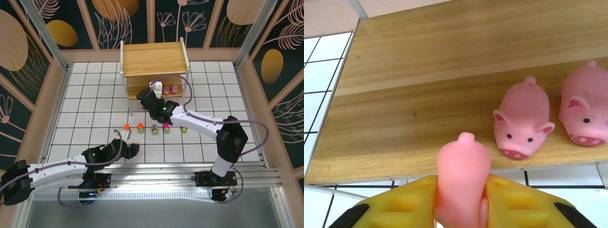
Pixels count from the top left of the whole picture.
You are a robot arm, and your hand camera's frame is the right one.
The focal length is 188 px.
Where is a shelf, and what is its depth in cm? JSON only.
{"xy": [423, 95], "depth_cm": 15.7}
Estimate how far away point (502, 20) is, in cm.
18.4
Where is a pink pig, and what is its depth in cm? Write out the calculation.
Pixel: (463, 164)
Edge pixels: (438, 179), (486, 181)
Span in the image = √((486 - 438)² + (181 - 179)²) = 48 px
True span ≈ 2.1 cm
Depth = focal length × true span / span in the image = 188 × 2.1 / 48 = 8.2 cm
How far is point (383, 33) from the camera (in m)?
0.21
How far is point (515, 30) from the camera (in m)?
0.17
